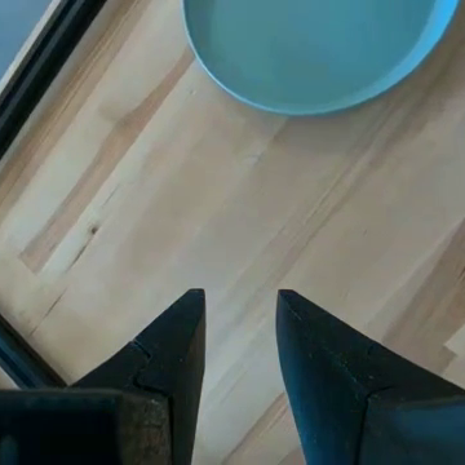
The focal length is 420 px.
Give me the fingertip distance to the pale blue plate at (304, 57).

I estimate 250 mm.

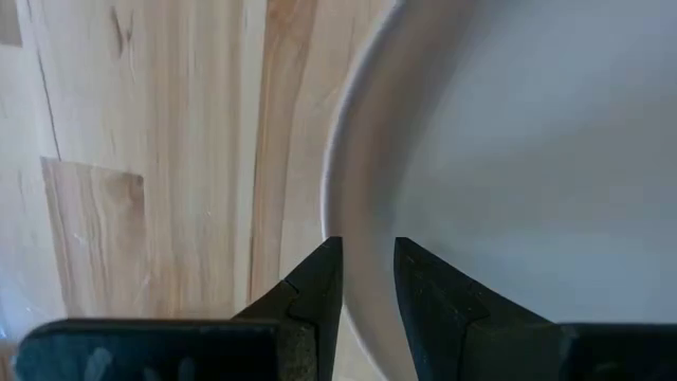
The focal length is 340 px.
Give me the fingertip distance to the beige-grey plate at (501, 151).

I estimate 53 mm.

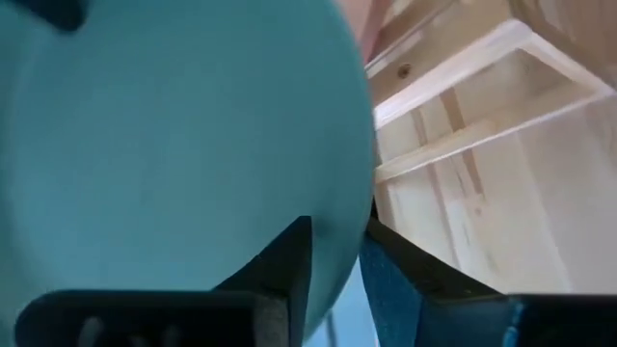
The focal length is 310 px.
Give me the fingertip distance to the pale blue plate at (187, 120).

I estimate 79 mm.

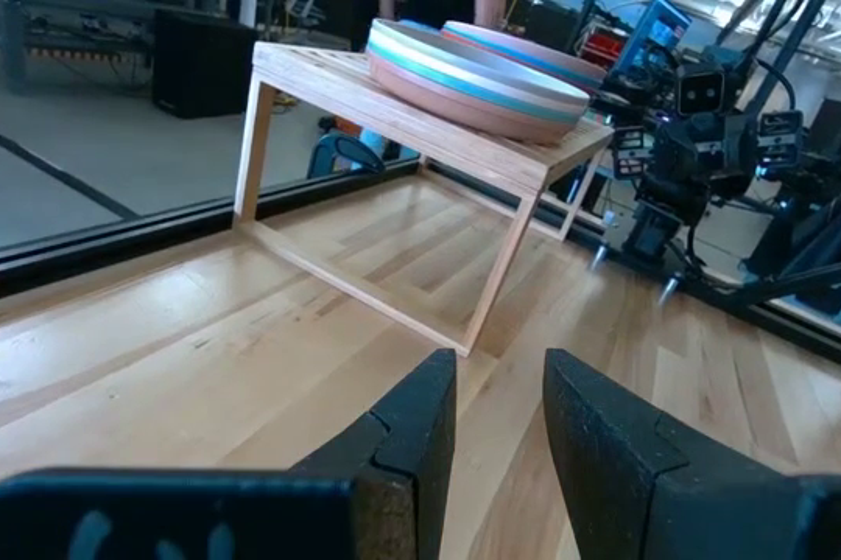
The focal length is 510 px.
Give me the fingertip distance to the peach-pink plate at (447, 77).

I estimate 276 mm.

